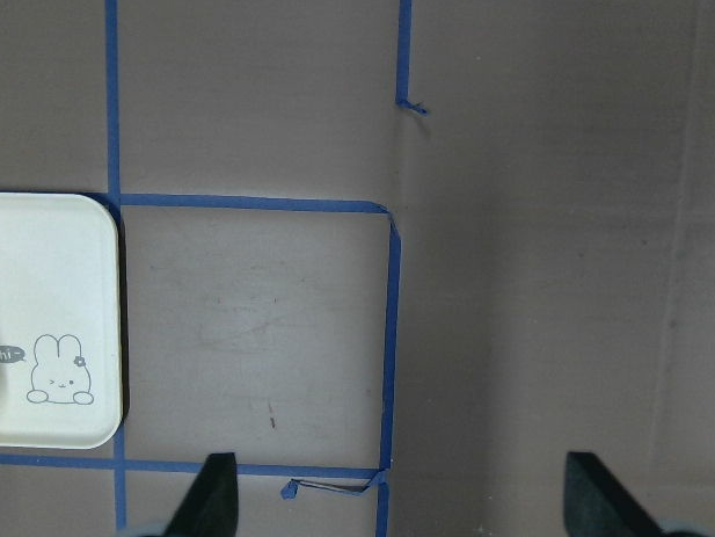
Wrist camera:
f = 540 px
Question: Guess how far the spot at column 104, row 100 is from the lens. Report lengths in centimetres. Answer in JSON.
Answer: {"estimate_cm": 44.9}

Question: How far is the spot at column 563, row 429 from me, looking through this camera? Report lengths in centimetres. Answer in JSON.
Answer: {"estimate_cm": 47.5}

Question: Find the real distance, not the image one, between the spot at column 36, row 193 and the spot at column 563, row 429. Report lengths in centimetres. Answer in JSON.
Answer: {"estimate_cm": 50.1}

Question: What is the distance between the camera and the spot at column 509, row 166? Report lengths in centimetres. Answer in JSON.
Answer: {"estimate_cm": 44.8}

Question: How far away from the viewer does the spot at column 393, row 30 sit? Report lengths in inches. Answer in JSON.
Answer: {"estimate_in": 17.2}

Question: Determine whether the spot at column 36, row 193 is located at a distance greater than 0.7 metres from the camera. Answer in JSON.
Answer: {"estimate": false}

